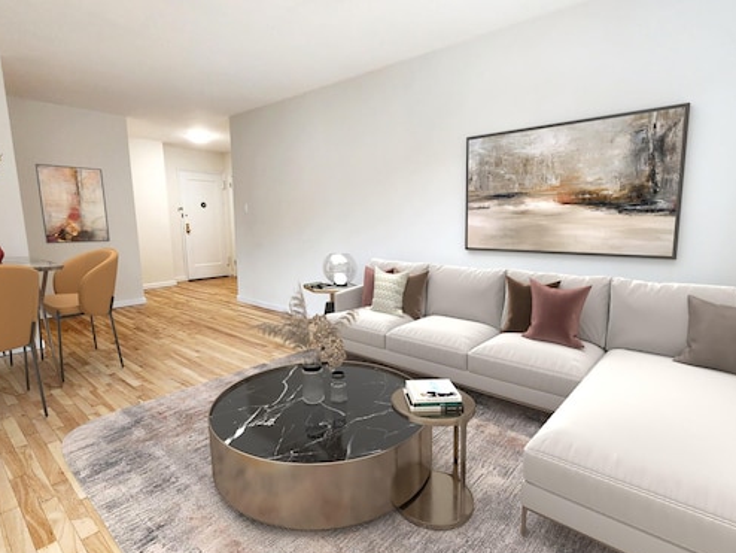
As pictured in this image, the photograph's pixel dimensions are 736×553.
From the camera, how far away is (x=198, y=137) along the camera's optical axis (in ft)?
23.3

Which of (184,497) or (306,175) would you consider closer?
(184,497)

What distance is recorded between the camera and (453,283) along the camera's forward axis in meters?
3.35

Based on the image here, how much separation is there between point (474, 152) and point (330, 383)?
231cm

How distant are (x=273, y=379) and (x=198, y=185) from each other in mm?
6978

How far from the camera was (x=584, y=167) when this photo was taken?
2925 mm

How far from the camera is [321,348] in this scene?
1.95m

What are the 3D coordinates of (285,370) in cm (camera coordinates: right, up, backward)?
(-49, -56, -242)

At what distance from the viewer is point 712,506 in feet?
4.00

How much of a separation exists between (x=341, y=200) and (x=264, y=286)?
6.42 feet

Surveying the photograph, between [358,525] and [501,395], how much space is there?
4.15ft

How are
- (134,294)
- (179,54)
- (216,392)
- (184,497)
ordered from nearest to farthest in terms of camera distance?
(184,497), (216,392), (179,54), (134,294)

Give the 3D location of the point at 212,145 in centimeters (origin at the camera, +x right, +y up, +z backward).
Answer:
(-296, 248, -780)

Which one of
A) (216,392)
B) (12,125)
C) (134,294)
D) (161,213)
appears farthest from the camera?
(161,213)

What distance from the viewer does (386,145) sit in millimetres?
4063

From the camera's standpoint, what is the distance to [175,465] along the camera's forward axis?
2.10 m

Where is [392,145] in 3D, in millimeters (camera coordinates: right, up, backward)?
(233, 1267, -4021)

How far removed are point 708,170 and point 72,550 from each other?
3743 mm

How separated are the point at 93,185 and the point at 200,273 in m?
3.12

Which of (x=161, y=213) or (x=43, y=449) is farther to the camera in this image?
(x=161, y=213)

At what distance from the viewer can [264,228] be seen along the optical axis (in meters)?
5.59

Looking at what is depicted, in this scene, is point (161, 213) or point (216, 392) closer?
point (216, 392)

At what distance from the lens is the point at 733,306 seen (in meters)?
2.21
